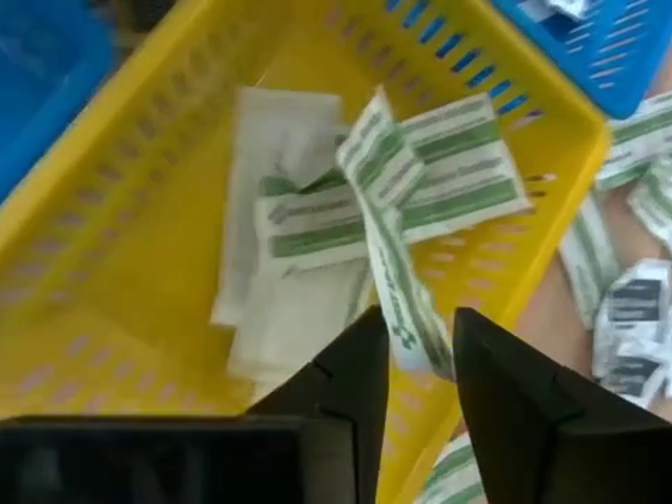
fingertips to the yellow bin at pixel (x=73, y=296), forward component along the gripper's axis only?
1: 4.1 centimeters
2: 2.2 centimeters
3: 0.6 centimeters
4: 1.1 centimeters
Answer: 2: 2.2 centimeters
need to line up on the green-and-white strip at pixel (x=667, y=130), how much each way
1: 13.2 centimeters right, 3.7 centimeters down
2: 13.2 centimeters left, 3.7 centimeters up
3: 13.2 centimeters right, 3.7 centimeters up
4: 13.2 centimeters left, 3.7 centimeters down
Answer: 3: 13.2 centimeters right, 3.7 centimeters up
How far am I from the blue bin at pixel (x=20, y=49), measured at the fingertips?
1: 13.7 centimeters
2: 21.3 centimeters
Answer: 1: 13.7 centimeters
What's the camera depth reading for the green-and-white strip at pixel (x=667, y=130)?
1: 22.5 centimeters
2: 10.9 centimeters
Answer: 1: 22.5 centimeters
